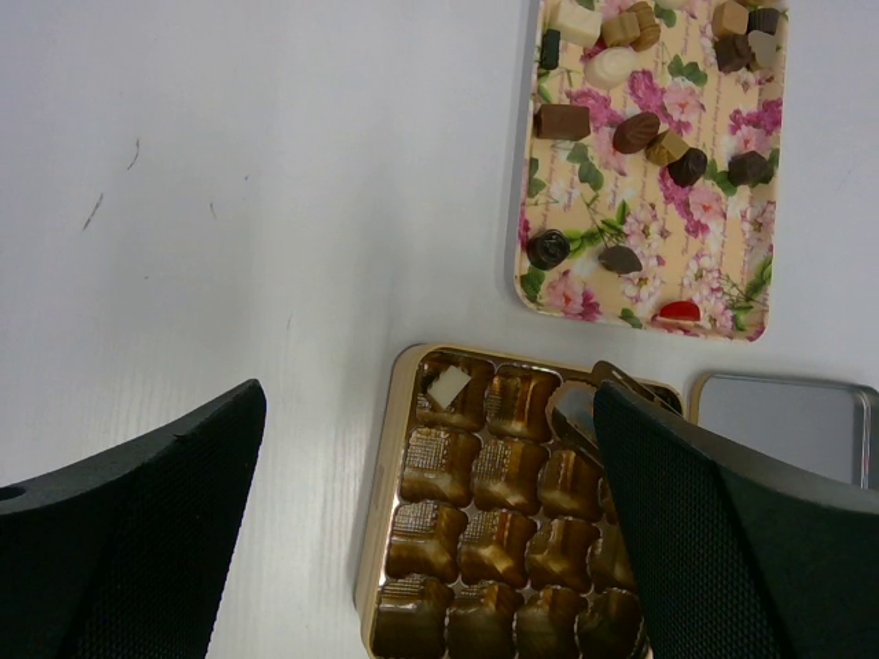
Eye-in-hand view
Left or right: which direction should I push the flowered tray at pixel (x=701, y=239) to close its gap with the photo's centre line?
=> Left.
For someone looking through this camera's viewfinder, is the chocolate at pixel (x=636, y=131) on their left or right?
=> Right.
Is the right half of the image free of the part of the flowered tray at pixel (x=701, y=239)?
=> No.
